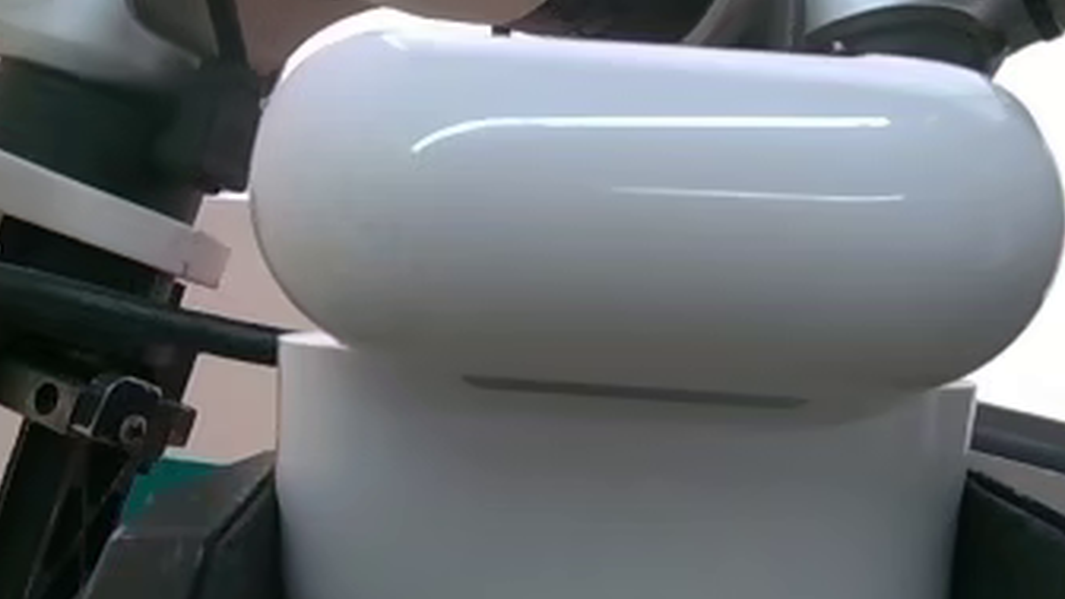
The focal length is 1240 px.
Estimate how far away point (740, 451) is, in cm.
8.4
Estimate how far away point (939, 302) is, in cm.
7.3
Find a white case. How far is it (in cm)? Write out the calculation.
Location: (629, 426)
Edge pixels: (285, 365), (970, 424)
Span in pixels = √((970 − 285)² + (424 − 365)²) = 688 px
Physical span ≈ 4.8 cm
Distance = focal length × physical span / span in pixels = 1240 × 4.8 / 688 = 8.7 cm
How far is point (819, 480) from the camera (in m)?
0.085
